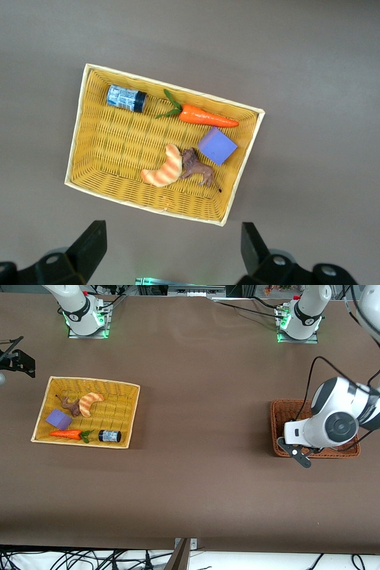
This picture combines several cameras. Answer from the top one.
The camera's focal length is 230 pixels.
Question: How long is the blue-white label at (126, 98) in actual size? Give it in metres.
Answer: 0.059 m

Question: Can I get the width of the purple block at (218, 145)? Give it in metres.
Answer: 0.075 m

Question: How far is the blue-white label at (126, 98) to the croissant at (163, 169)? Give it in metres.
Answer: 0.185 m

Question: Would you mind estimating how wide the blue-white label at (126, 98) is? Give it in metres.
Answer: 0.041 m

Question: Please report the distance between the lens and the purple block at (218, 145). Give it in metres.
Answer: 0.506 m

